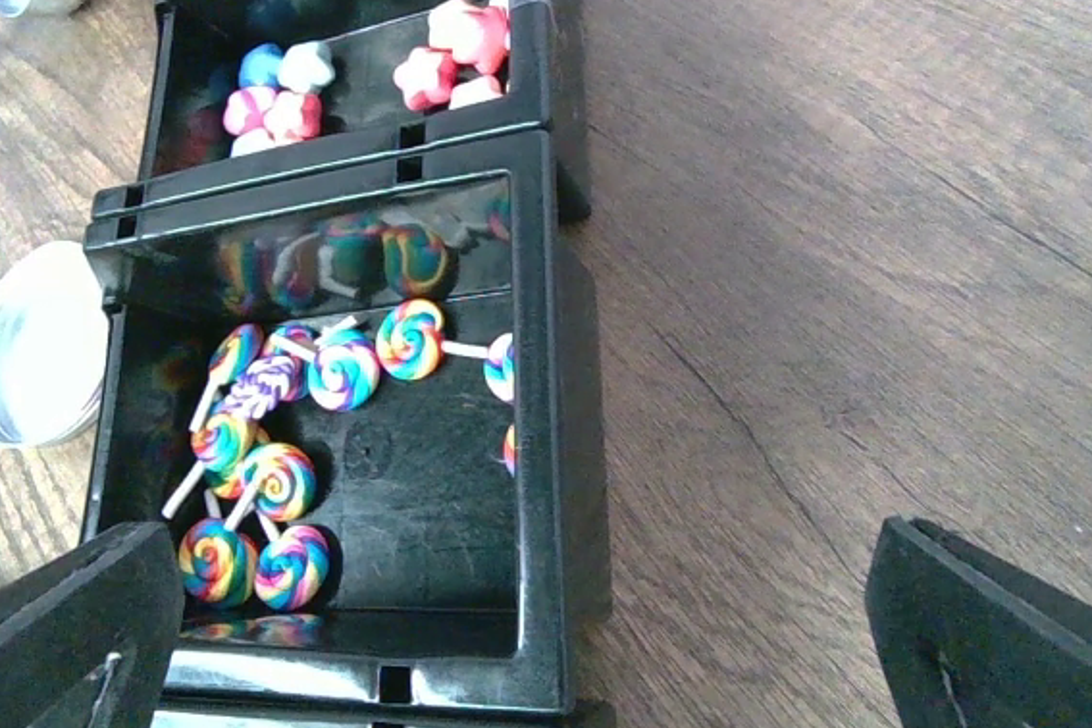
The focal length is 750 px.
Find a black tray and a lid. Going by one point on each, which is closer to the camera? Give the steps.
Black tray: pixel (472, 572), depth ≈ 22.4 cm
Lid: pixel (37, 338), depth ≈ 32.3 cm
Depths: 22.4 < 32.3
Closer: black tray
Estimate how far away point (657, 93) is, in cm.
25.3
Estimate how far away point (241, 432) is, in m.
0.250
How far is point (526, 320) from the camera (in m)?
0.158
